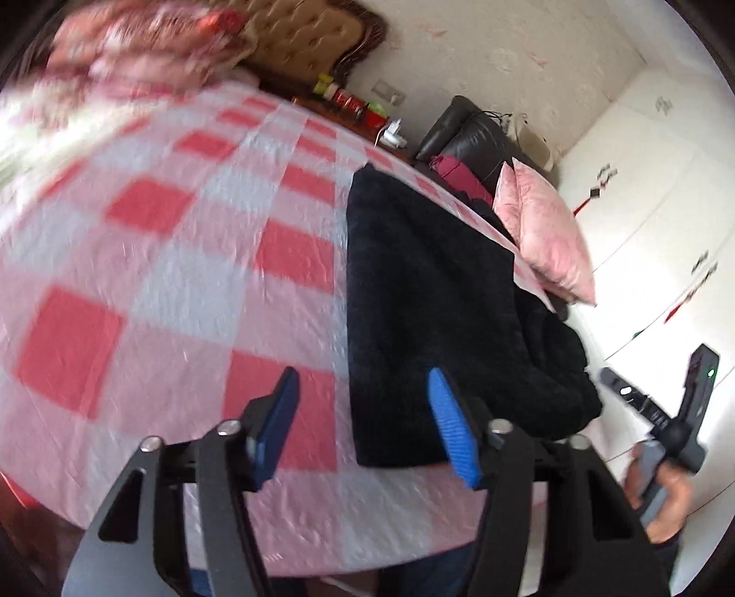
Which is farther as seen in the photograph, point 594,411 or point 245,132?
point 594,411

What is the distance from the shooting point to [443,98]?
1.24 metres

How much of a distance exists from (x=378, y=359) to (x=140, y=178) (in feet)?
0.71

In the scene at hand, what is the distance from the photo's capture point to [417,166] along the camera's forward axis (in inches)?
44.11

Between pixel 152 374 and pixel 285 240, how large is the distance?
137 mm

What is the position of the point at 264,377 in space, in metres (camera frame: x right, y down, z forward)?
(-0.052, 0.038, 0.134)

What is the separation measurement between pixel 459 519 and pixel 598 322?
49.81 inches

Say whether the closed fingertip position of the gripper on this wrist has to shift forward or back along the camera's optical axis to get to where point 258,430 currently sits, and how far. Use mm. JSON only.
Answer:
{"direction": "back", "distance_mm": 59}

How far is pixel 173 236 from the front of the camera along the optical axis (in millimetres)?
144

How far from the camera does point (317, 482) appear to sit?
4.52 inches

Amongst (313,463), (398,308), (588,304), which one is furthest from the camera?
(588,304)

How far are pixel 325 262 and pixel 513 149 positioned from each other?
55.45 inches

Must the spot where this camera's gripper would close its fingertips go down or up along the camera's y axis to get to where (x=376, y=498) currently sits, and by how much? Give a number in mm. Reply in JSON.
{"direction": "down", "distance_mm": 70}

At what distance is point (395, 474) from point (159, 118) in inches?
14.95

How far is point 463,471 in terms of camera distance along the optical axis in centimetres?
7.0

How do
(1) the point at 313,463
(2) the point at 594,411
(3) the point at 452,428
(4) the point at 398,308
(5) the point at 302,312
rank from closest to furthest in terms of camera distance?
1. (3) the point at 452,428
2. (1) the point at 313,463
3. (5) the point at 302,312
4. (4) the point at 398,308
5. (2) the point at 594,411

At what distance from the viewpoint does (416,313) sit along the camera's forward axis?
0.20 m

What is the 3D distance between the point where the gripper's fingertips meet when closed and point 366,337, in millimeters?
45

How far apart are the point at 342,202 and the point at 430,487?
268 mm

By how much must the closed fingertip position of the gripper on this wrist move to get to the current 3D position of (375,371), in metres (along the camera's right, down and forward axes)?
(0.005, 0.005, 0.030)

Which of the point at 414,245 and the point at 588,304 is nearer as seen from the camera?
the point at 414,245

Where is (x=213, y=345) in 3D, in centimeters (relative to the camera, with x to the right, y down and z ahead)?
(-7.8, 2.2, 12.8)

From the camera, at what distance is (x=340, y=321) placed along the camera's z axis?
18.8 cm

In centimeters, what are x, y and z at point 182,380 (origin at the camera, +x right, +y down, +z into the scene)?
(-8.4, 3.5, 10.6)

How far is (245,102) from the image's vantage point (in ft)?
1.03

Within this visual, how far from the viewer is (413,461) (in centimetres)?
14.5
